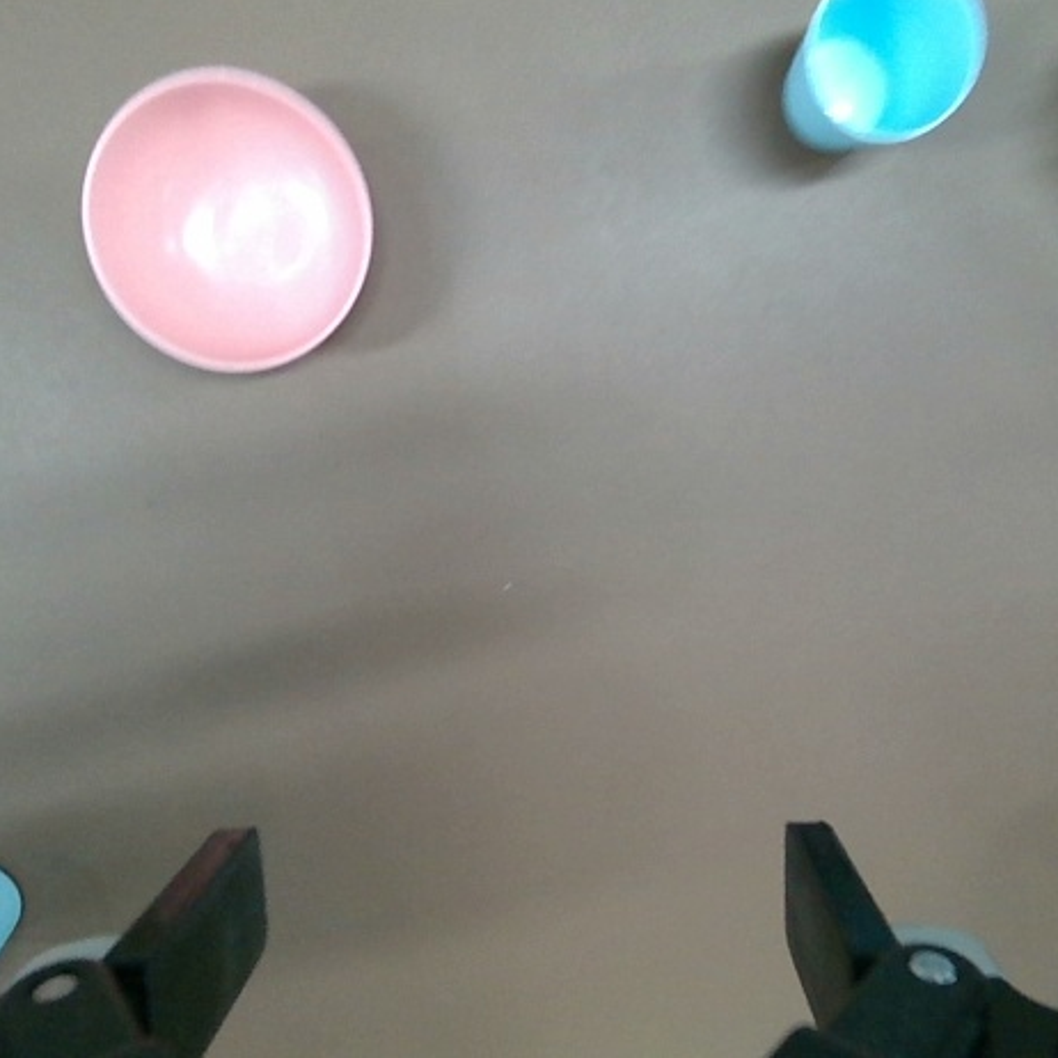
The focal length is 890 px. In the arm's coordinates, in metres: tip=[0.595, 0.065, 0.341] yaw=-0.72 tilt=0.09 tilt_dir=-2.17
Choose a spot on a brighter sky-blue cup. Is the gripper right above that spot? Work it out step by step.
Brighter sky-blue cup: pixel (885, 49)
Going straight down, the gripper lands at: (555, 492)
Offset right in the picture ≈ 0.171 m
Offset up in the picture ≈ 0.228 m
Picture right, in the arm's axes = (cos(yaw), sin(yaw)) = (cos(-0.72), sin(-0.72)) = (0.752, -0.659)
Picture up, in the arm's axes = (-sin(yaw), cos(yaw)) = (0.659, 0.752)
Move = offset right × picture right + offset up × picture up = 0.171 × (0.752, -0.659) + 0.228 × (0.659, 0.752) = (0.279, 0.059) m
Target = tip + move = (0.595, 0.065) + (0.279, 0.059) = (0.874, 0.124) m
Distance to move = √(0.279² + 0.059²) = 0.285 m
Lined up (within 0.02 m)? 0.285 ≥ 0.02, so no
